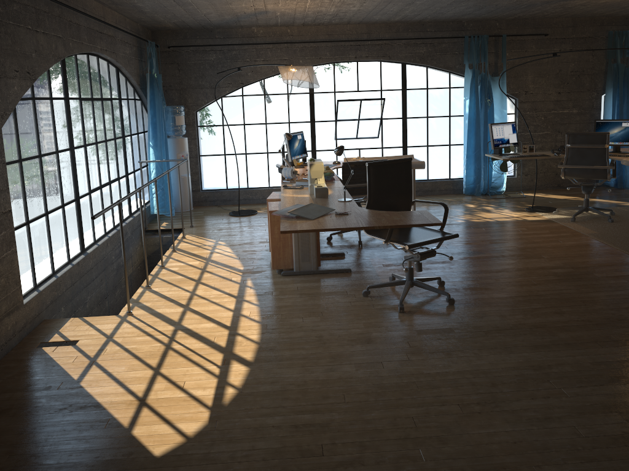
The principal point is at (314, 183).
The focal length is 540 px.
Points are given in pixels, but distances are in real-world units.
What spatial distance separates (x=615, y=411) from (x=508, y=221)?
155 inches

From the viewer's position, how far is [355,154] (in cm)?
1912

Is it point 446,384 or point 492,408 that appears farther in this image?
point 446,384

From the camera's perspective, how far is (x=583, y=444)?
230 centimetres

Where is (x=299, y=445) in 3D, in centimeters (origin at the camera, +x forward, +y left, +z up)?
(236, 7, -114)

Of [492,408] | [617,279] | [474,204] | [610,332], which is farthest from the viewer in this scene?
[474,204]

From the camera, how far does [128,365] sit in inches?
124

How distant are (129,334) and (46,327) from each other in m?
0.66

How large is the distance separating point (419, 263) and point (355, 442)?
1.76 m

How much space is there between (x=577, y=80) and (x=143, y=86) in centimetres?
616

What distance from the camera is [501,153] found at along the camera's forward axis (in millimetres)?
6601

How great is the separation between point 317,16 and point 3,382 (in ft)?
17.3

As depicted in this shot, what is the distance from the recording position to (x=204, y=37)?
7.58 meters

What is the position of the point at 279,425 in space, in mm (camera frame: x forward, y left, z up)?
(2509, 161, -1124)

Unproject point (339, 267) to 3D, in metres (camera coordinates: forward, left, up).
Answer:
(4.83, -0.22, -0.75)

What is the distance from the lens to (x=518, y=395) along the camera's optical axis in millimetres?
2685

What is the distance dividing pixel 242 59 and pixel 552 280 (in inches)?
201

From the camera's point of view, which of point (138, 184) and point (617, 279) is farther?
point (138, 184)

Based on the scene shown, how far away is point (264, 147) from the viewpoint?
22.3m

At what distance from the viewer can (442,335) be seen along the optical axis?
3386 millimetres

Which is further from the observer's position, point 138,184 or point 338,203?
point 138,184

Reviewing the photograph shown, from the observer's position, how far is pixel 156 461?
7.51 feet

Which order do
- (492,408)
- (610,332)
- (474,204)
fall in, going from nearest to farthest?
(492,408) → (610,332) → (474,204)
